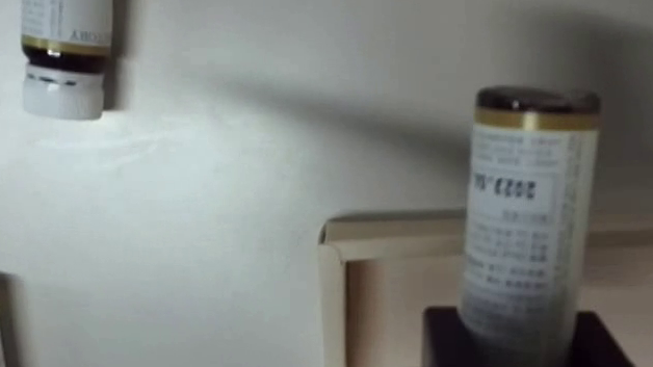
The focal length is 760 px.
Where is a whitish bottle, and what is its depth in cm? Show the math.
Position in the image: (530, 210)
Edges: (464, 269), (580, 281)
Span in the image = √((580 − 464)² + (281 − 269)²) = 117 px
Actual span ≈ 2.3 cm
Distance from the camera = focal length × actual span ÷ span in the image = 760 × 2.3 ÷ 117 = 14.9 cm
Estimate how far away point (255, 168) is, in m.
0.245
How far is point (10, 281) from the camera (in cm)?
25.4
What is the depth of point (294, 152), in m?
0.244
